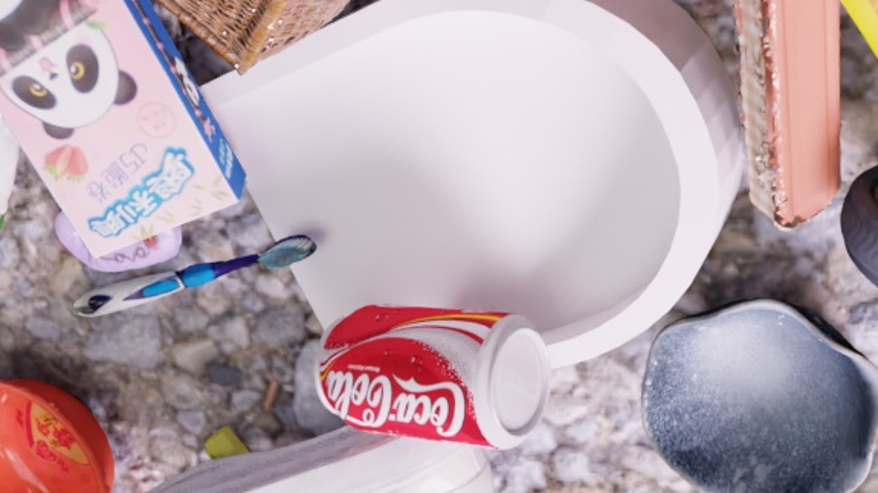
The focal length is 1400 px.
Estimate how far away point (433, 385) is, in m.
0.64
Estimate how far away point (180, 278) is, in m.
0.76
